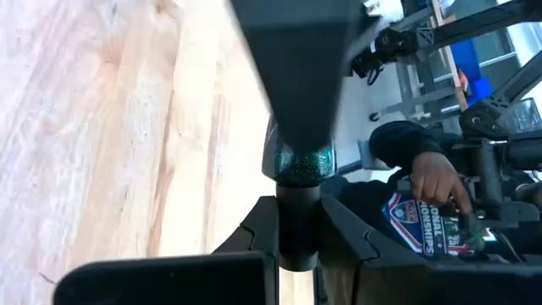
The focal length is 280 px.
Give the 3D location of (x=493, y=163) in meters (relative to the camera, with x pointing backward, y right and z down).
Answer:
(-0.461, 0.374, 0.013)

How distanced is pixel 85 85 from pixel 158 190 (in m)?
0.094

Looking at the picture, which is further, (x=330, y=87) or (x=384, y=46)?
(x=384, y=46)

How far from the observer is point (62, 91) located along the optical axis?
0.605 ft

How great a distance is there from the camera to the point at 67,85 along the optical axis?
188mm

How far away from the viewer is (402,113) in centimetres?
315.3

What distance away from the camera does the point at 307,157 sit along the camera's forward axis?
0.086 m

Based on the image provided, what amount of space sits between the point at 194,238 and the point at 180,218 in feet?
0.073

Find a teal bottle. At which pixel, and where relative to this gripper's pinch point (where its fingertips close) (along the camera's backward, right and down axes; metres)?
(298,161), offset (0.023, -0.002, -0.017)

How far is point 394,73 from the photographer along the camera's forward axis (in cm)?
368.2

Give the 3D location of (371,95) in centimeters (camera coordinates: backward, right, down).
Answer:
(-337.5, 120.9, -74.0)

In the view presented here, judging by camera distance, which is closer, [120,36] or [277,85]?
[277,85]

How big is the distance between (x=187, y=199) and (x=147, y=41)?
0.478 feet

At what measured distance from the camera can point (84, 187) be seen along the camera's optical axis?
0.600 feet

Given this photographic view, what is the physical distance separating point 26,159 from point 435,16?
379.6 centimetres

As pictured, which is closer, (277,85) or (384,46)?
(277,85)

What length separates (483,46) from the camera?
11.614 ft

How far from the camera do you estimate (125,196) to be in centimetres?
20.2
